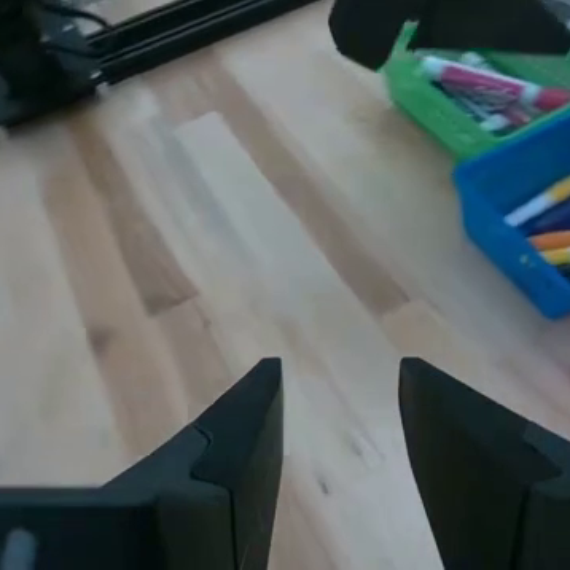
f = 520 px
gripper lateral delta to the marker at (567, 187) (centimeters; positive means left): -19
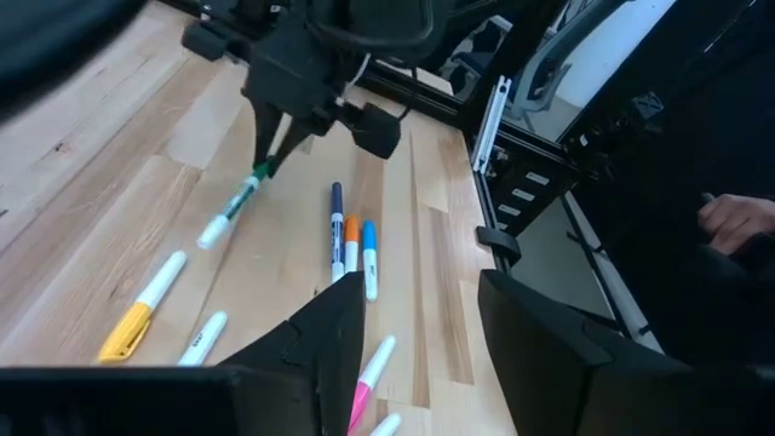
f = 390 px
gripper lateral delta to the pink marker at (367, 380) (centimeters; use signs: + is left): +3
